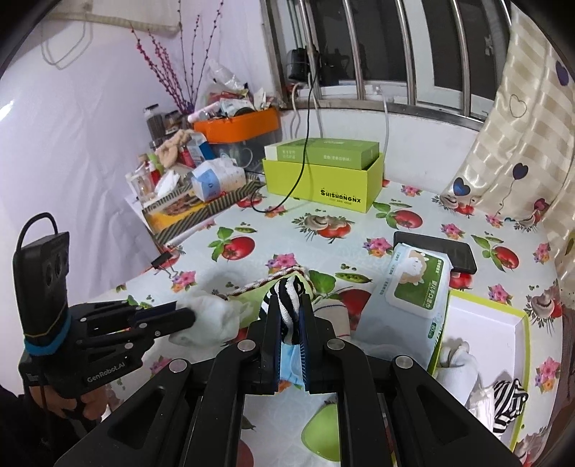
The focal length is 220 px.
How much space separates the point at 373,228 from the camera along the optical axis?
40.4 centimetres

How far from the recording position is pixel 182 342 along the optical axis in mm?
176

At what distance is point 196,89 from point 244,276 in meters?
0.808

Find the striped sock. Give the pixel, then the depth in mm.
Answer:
(289, 305), 116 mm

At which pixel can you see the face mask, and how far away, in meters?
[289,363], 0.205 meters

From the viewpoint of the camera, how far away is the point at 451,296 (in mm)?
233

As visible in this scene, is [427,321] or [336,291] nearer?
[427,321]

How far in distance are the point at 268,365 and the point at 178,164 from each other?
83.5 centimetres

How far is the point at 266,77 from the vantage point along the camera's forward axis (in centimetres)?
58.2

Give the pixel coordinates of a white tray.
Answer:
[503, 323]

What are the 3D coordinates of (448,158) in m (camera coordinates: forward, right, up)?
(0.393, 0.385, 0.204)

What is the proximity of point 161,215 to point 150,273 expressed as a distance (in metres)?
0.263

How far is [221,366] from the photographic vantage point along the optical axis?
65 millimetres

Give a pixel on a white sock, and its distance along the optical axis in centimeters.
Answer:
[458, 363], 14.4 centimeters

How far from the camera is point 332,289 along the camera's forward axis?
311 mm

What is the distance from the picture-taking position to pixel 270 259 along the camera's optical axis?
1.244 feet

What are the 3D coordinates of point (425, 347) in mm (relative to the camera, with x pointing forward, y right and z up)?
(170, 137, -102)

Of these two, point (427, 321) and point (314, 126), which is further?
point (314, 126)

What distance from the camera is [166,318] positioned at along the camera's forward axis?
0.158m

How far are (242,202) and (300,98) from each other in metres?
0.381

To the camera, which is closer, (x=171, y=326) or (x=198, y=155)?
(x=171, y=326)
